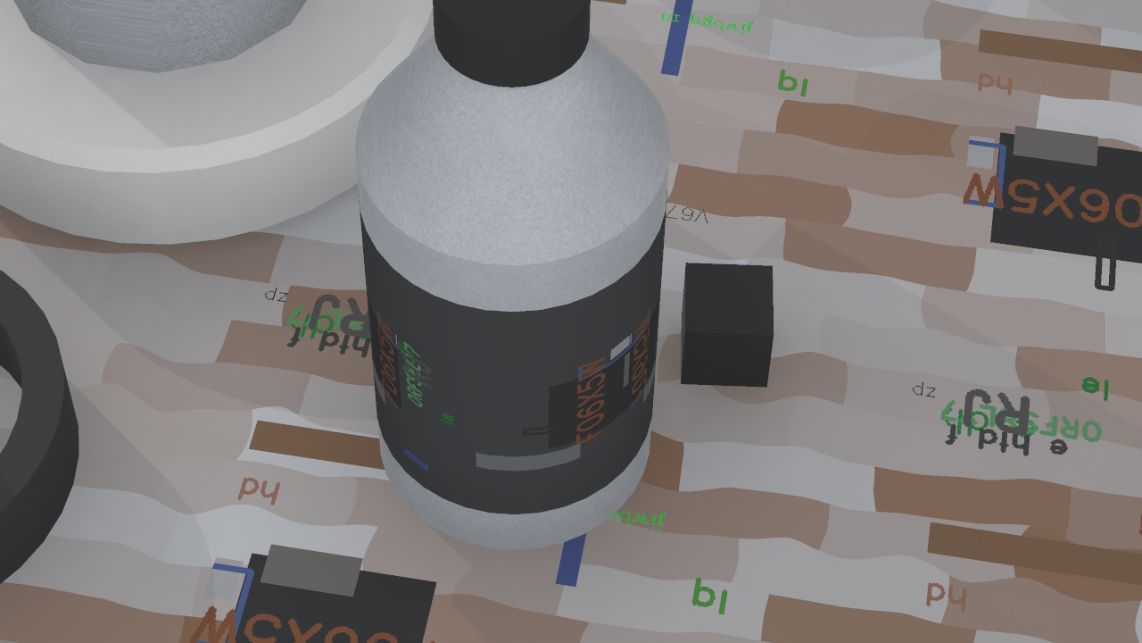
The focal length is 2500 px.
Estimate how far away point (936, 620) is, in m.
0.56
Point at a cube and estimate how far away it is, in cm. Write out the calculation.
Location: (727, 324)
Edge pixels: (725, 385), (729, 264)
Apparent size = √((729 − 725)² + (385 − 264)²) = 121 px
Actual size ≈ 2.9 cm
Distance from the camera = focal length × actual size / apparent size = 2500 × 2.9 / 121 = 59.9 cm
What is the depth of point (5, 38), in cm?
61.8
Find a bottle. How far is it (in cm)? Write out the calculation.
Location: (513, 271)
Edge pixels: (365, 275), (661, 275)
Apparent size = 661 − 365 = 296 px
Actual size ≈ 6.2 cm
Distance from the camera = focal length × actual size / apparent size = 2500 × 6.2 / 296 = 52.4 cm
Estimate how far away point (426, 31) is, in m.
0.63
